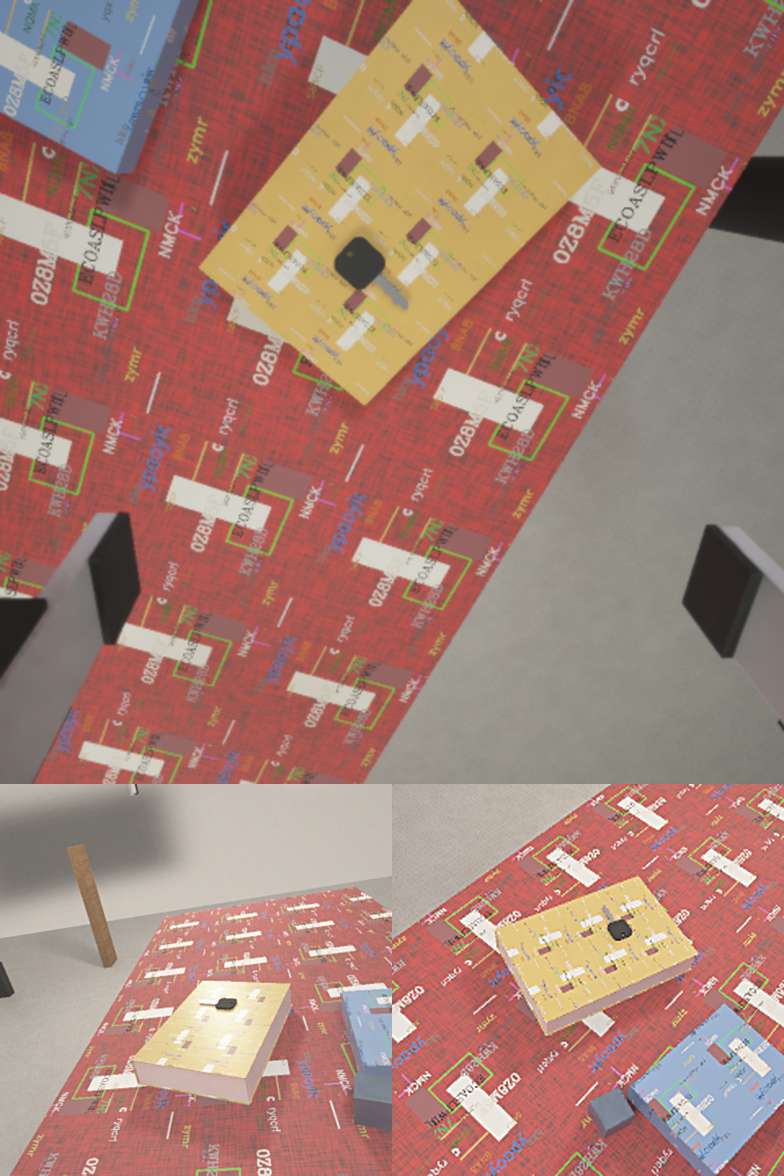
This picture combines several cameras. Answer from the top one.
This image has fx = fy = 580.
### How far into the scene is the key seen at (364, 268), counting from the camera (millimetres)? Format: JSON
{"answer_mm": 361}

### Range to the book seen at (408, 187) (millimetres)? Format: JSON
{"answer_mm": 349}

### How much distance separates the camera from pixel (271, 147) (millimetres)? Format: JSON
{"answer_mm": 365}

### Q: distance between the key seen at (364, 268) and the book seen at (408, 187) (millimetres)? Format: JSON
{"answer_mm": 54}

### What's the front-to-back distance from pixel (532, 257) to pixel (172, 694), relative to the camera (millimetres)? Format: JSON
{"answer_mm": 128}

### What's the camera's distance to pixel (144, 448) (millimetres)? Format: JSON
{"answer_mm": 437}

